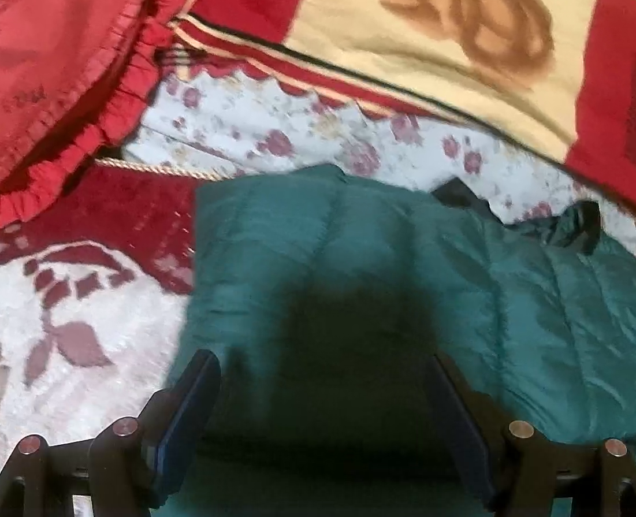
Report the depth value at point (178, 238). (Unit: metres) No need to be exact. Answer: Maybe 0.27 m.
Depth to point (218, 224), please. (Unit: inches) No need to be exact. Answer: Maybe 8 in.
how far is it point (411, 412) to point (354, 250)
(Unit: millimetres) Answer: I get 84 mm.
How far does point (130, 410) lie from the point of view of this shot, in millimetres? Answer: Looks like 157 mm.
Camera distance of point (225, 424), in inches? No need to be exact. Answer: About 5 in.
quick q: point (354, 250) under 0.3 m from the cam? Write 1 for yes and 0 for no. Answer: 1
